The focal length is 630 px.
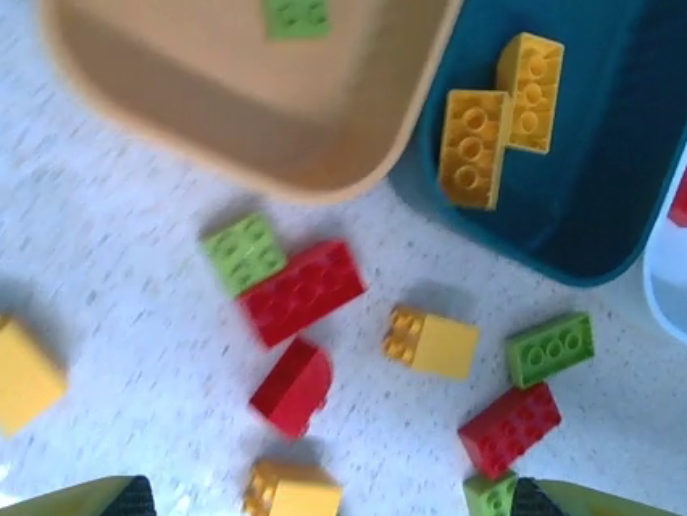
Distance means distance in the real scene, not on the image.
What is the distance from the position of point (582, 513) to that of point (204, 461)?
0.284 metres

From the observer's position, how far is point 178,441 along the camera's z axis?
1.056ft

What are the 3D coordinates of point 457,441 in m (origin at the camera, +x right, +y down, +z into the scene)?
(0.072, 0.117, 0.398)

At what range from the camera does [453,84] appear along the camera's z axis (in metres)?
0.370

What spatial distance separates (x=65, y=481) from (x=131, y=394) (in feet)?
0.172

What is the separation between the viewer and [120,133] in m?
0.298

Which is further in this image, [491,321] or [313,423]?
[491,321]

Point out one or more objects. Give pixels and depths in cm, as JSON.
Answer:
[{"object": "teal tray", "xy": [616, 87], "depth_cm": 41.5}, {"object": "yellow-orange tray", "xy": [131, 71], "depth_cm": 29.4}]

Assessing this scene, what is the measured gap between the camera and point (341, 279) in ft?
1.079

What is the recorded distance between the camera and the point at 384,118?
305 millimetres

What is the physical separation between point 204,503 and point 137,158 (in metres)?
0.184

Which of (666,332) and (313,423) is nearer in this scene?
(313,423)

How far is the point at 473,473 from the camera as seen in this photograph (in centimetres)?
40.6

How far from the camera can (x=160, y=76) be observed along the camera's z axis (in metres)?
0.300

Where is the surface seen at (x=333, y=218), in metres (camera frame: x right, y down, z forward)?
(-0.006, -0.022, 0.349)

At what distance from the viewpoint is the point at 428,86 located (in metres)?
0.291

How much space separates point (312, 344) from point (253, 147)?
0.346 ft

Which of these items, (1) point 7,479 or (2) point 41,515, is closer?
(2) point 41,515
